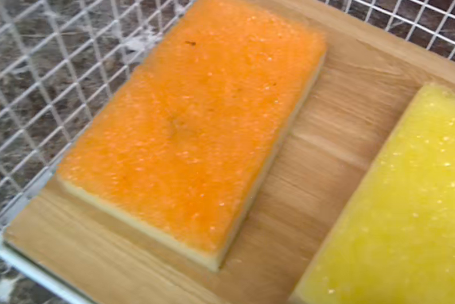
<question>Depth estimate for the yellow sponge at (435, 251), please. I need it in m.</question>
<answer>Approximately 0.140 meters.</answer>
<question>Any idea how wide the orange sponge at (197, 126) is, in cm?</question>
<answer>6.9 centimeters or so.</answer>
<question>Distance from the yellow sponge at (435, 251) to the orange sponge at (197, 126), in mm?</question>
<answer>Around 101 millimeters, point to point.</answer>
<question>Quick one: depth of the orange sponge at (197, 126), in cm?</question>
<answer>I'd estimate 15.9 centimeters.</answer>
